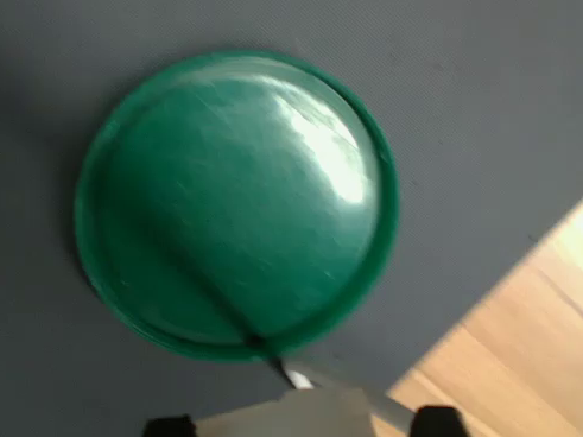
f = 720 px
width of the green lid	8.8 centimeters.
